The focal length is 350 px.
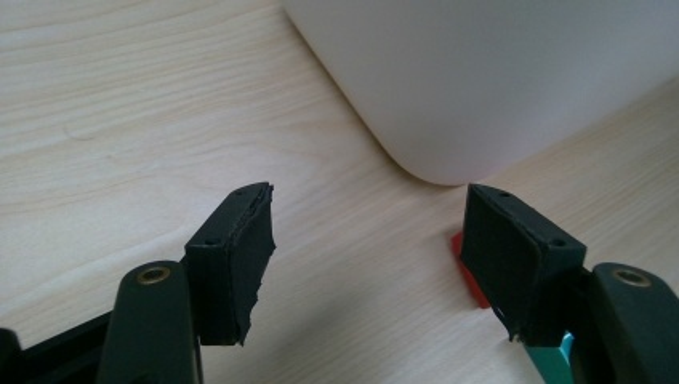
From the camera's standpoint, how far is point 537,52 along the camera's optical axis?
95mm

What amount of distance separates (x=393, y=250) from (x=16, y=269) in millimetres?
144

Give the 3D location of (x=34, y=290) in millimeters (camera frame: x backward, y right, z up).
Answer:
(-125, -110, -36)

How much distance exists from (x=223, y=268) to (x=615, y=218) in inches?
7.75

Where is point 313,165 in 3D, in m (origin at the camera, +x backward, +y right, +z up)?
(-0.164, -0.013, 0.013)

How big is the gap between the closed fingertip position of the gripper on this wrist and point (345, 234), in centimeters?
4.0

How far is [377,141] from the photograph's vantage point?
0.176 m

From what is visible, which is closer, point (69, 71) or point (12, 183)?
point (12, 183)

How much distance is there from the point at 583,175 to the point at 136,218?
220 millimetres

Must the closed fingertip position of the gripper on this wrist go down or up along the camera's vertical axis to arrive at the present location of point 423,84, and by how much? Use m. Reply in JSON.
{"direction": "up", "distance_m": 0.046}

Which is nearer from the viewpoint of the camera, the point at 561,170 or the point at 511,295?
the point at 511,295

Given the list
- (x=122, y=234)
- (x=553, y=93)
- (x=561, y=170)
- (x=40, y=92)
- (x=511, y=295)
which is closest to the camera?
(x=511, y=295)

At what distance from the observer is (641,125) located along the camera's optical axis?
0.209m

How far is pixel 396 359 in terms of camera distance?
0.433 feet

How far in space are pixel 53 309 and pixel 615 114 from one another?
29.8 cm

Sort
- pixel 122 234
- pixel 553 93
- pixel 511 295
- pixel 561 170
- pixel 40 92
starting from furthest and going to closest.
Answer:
pixel 561 170 > pixel 40 92 > pixel 122 234 > pixel 553 93 > pixel 511 295

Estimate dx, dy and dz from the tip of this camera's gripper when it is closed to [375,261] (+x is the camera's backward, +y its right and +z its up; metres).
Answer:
(-0.035, 0.006, -0.022)

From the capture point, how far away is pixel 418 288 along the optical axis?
14.5 cm

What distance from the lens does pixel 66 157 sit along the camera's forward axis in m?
0.149

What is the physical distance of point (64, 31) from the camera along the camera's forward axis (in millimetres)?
179

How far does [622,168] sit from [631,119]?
0.043 m

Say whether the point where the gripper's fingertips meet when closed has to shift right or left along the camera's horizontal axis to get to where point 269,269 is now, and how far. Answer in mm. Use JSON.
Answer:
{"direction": "left", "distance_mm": 38}

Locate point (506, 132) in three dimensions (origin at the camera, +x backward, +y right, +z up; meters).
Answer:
(-0.122, 0.059, 0.021)

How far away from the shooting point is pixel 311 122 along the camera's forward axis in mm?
175

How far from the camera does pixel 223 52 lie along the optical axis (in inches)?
7.40

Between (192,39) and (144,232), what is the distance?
11.2 centimetres
